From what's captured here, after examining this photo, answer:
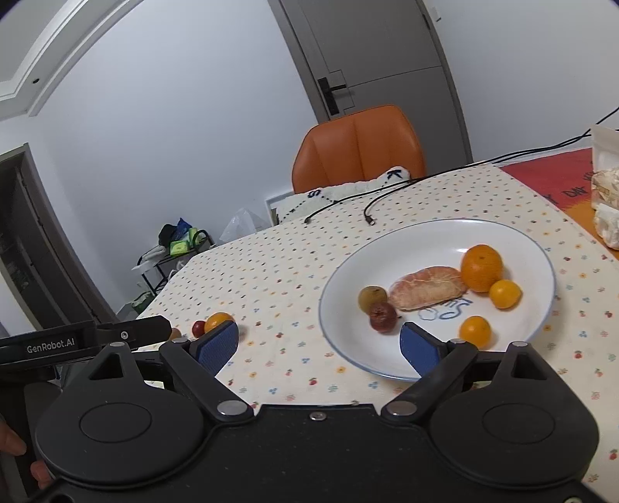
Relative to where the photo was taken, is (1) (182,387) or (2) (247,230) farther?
(2) (247,230)

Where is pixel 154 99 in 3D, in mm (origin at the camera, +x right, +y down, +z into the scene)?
(-1134, -1083, 1550)

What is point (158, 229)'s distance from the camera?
2.03 m

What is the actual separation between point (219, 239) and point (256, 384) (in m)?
1.92

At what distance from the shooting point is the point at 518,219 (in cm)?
31.0

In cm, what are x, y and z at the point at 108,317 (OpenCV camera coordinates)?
(-206.8, 60.7, 226.1)

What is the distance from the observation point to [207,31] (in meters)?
1.33

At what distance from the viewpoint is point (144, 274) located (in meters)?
2.00

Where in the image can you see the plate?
(540,267)

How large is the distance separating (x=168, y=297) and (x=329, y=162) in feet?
2.35

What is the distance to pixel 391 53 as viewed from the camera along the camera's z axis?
136.8 centimetres

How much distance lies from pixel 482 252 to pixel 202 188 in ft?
6.38

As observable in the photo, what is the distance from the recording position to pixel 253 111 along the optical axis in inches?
63.14

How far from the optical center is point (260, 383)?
0.814 feet

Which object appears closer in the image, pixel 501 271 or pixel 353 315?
pixel 501 271

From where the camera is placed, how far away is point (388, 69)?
1422mm

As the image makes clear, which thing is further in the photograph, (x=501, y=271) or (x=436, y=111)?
(x=436, y=111)

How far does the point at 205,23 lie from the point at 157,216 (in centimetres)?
145.6
